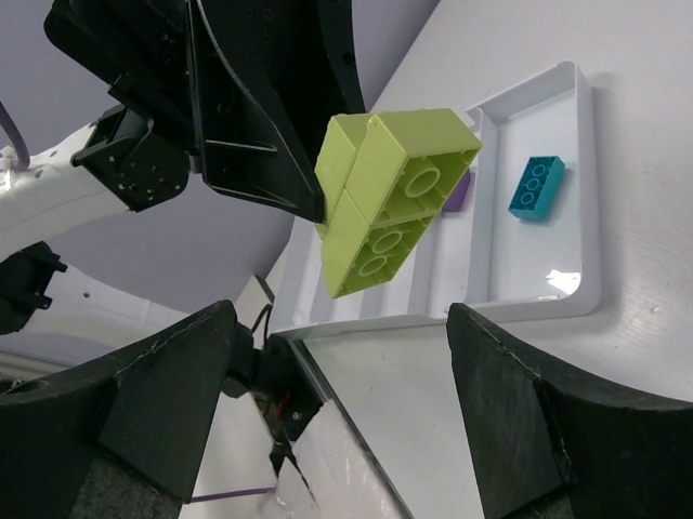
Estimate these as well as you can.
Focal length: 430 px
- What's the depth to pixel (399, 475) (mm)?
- 437 mm
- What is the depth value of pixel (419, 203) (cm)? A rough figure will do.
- 15 cm
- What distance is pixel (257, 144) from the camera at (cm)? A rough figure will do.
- 19 cm
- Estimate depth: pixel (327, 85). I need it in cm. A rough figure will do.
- 21 cm
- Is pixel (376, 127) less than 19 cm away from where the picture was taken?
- Yes
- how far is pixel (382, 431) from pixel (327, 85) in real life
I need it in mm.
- 390 mm
